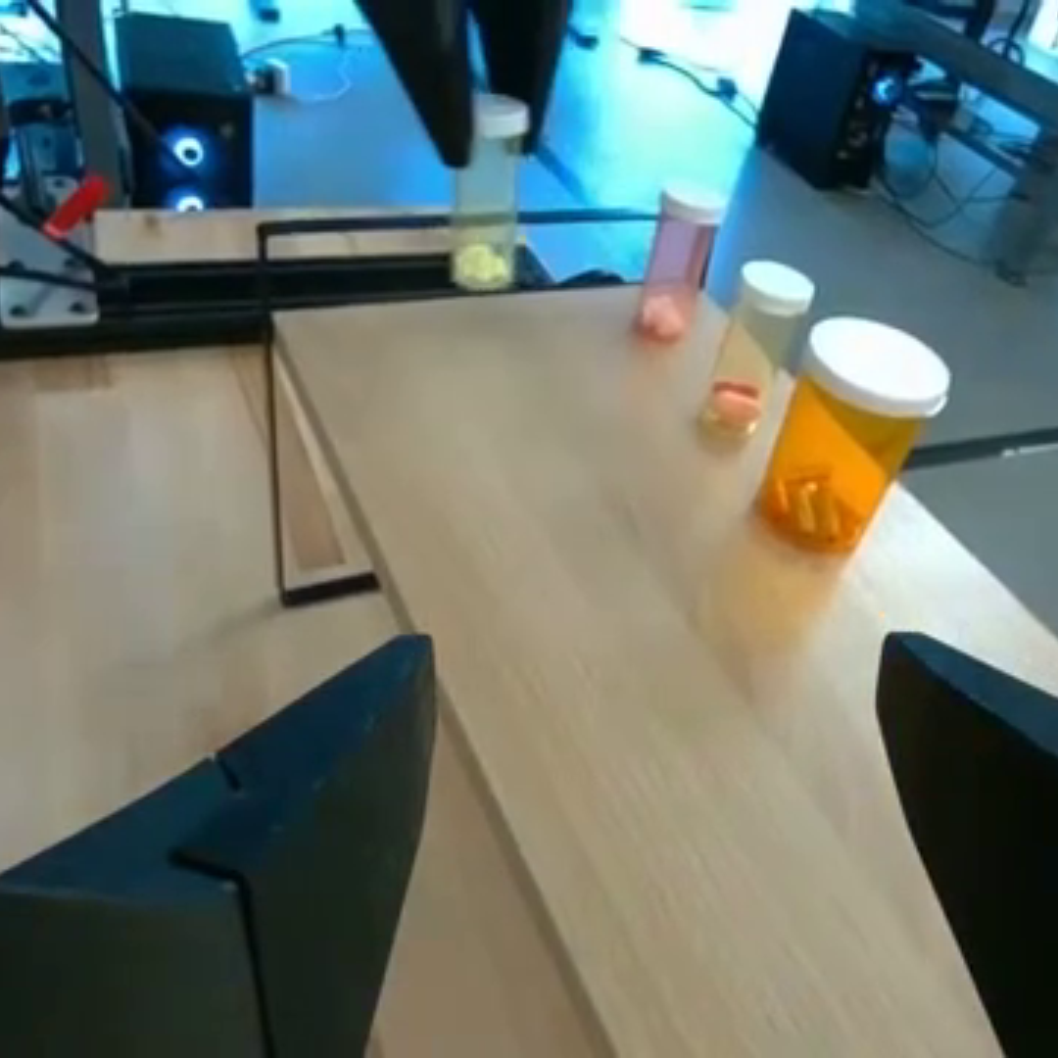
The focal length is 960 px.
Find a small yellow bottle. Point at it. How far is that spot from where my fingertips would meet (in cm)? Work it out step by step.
Where the fingertips would meet: pixel (683, 680), depth ≈ 10.9 cm
Small yellow bottle: pixel (777, 289), depth ≈ 32.4 cm
Ahead = object depth - fingertip depth = 32.4 - 10.9 = 21.5 cm
Right of the fingertips ≈ 5.3 cm
Down from the fingertips ≈ -9.6 cm
Total distance = sqrt(ahead^2 + right^2 + down^2) = sqrt(21.5^2 + 5.3^2 + (-9.6)^2) = 24.1 cm
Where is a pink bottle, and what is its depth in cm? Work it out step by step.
Location: (692, 207)
Opposite edges: (661, 342), (696, 190)
Apparent span = sqrt((696 - 661)^2 + (342 - 190)^2) = 156 px
Real span ≈ 6.3 cm
Distance from the camera = focal length * real span / apparent span = 960 * 6.3 / 156 = 38.8 cm
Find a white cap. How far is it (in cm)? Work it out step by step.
Location: (874, 365)
Opposite edges: (808, 345), (948, 392)
Apparent span = sqrt((948 - 808)^2 + (392 - 345)^2) = 148 px
Real span ≈ 4.4 cm
Distance from the camera = focal length * real span / apparent span = 960 * 4.4 / 148 = 28.5 cm
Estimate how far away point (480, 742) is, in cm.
23.6
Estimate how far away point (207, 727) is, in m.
0.388
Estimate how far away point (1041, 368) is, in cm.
253.9
